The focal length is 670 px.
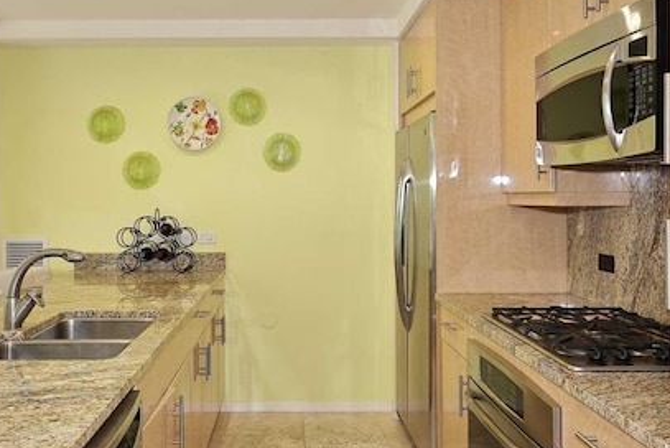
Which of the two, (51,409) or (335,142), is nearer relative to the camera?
(51,409)

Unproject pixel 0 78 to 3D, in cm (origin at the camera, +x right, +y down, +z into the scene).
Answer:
(-215, -94, 414)

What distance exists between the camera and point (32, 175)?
13.7 feet

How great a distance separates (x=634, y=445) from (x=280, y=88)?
322 centimetres

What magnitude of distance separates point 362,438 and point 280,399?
70 cm

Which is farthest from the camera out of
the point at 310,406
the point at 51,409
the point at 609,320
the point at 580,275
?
the point at 310,406

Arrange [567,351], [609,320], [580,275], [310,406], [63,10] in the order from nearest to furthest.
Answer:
[567,351]
[609,320]
[580,275]
[63,10]
[310,406]

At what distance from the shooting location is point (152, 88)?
4196mm

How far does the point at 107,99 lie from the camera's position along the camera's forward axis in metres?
4.19

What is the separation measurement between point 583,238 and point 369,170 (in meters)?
1.59

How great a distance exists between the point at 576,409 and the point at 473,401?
2.69 feet

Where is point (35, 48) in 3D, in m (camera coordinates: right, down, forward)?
(-1.91, -1.12, 4.12)

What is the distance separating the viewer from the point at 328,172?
14.1 feet

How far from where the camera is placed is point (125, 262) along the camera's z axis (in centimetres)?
410

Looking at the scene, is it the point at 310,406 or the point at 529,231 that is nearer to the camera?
the point at 529,231

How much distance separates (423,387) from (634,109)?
1.92m

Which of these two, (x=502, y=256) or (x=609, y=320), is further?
(x=502, y=256)

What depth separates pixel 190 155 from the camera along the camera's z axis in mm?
4231

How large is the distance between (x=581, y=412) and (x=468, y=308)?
1052 millimetres

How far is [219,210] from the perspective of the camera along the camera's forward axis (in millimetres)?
4257

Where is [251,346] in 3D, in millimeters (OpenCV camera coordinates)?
(-542, 782, 4313)

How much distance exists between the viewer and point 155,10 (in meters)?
3.69

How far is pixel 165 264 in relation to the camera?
4.11 m
